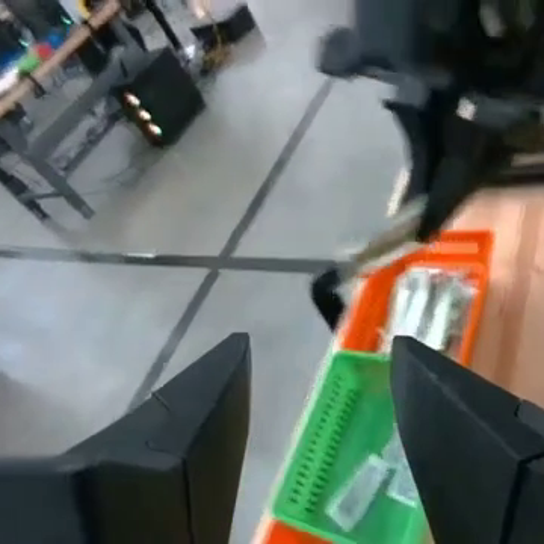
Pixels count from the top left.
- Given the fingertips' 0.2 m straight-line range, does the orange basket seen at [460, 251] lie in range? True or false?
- False
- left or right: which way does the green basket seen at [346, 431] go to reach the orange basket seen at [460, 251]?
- Right
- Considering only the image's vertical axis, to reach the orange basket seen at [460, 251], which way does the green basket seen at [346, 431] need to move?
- Up
